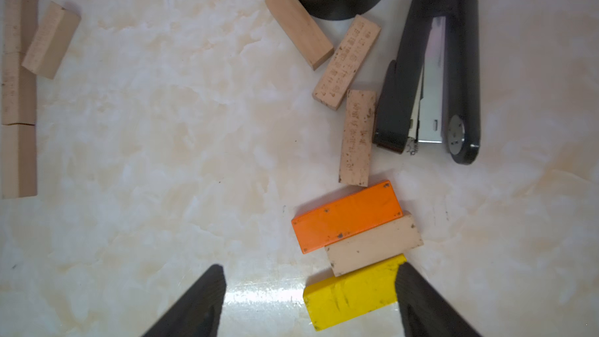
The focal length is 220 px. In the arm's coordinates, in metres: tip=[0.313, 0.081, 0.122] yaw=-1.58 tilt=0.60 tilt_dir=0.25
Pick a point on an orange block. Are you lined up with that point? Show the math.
Orange block: pixel (346, 217)
Spot straight below the gripper: (326, 228)
Offset right in the image ≈ 0.017 m
Offset up in the image ≈ 0.009 m
Image right, in the arm's axes = (cos(yaw), sin(yaw)) = (cos(-1.58), sin(-1.58)) = (-0.009, -1.000)
Image up, in the arm's axes = (-sin(yaw), cos(yaw)) = (1.000, -0.009)
Move = offset right × image right + offset up × image up = 0.017 × (-0.009, -1.000) + 0.009 × (1.000, -0.009) = (0.009, -0.017) m
Target = tip + move = (0.313, 0.081) + (0.009, -0.017) = (0.322, 0.064) m
Distance to move = √(0.009² + (-0.017)²) = 0.019 m
Lined up (within 0.02 m)? 0.019 < 0.02, so yes
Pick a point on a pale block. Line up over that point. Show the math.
Pale block: pixel (374, 246)
Spot straight below the gripper: (326, 228)
Offset right in the image ≈ 0.039 m
Offset up in the image ≈ -0.012 m
Image right, in the arm's axes = (cos(yaw), sin(yaw)) = (cos(-1.58), sin(-1.58)) = (-0.009, -1.000)
Image up, in the arm's axes = (-sin(yaw), cos(yaw)) = (1.000, -0.009)
Move = offset right × image right + offset up × image up = 0.039 × (-0.009, -1.000) + (-0.012) × (1.000, -0.009) = (-0.012, -0.039) m
Target = tip + move = (0.313, 0.081) + (-0.012, -0.039) = (0.301, 0.042) m
Distance to move = √((-0.012)² + (-0.039)²) = 0.041 m
Lined up to begin with (within 0.02 m)? 0.041 ≥ 0.02, so no
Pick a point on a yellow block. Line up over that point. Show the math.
Yellow block: pixel (351, 297)
Spot straight below the gripper: (326, 228)
Offset right in the image ≈ 0.020 m
Offset up in the image ≈ -0.051 m
Image right, in the arm's axes = (cos(yaw), sin(yaw)) = (cos(-1.58), sin(-1.58)) = (-0.009, -1.000)
Image up, in the arm's axes = (-sin(yaw), cos(yaw)) = (1.000, -0.009)
Move = offset right × image right + offset up × image up = 0.020 × (-0.009, -1.000) + (-0.051) × (1.000, -0.009) = (-0.051, -0.020) m
Target = tip + move = (0.313, 0.081) + (-0.051, -0.020) = (0.262, 0.061) m
Distance to move = √((-0.051)² + (-0.020)²) = 0.055 m
Lined up to begin with (within 0.02 m)? 0.055 ≥ 0.02, so no
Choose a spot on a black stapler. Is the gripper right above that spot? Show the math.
Black stapler: pixel (437, 64)
Spot straight below the gripper: (326, 228)
Offset right in the image ≈ 0.087 m
Offset up in the image ≈ 0.122 m
Image right, in the arm's axes = (cos(yaw), sin(yaw)) = (cos(-1.58), sin(-1.58)) = (-0.009, -1.000)
Image up, in the arm's axes = (-sin(yaw), cos(yaw)) = (1.000, -0.009)
Move = offset right × image right + offset up × image up = 0.087 × (-0.009, -1.000) + 0.122 × (1.000, -0.009) = (0.121, -0.088) m
Target = tip + move = (0.313, 0.081) + (0.121, -0.088) = (0.434, -0.007) m
Distance to move = √(0.121² + (-0.088)²) = 0.150 m
Lined up (within 0.02 m)? 0.150 ≥ 0.02, so no
